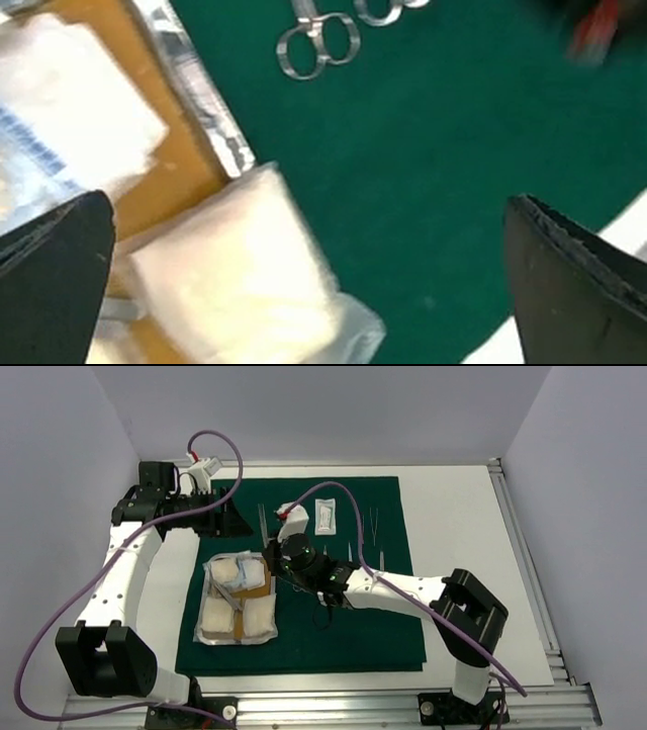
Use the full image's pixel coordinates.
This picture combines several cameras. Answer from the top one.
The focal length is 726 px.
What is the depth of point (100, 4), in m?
0.337
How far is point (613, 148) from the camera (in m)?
0.520
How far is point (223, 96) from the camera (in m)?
0.374
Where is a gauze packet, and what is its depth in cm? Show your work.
Location: (238, 274)
Edge pixels: (168, 336), (316, 245)
Apparent size = sqrt((316 - 168)**2 + (336 - 245)**2) = 174 px
Physical size ~ 8.7 cm
Distance from the camera = focal length * physical size / apparent size = 726 * 8.7 / 174 = 36.3 cm
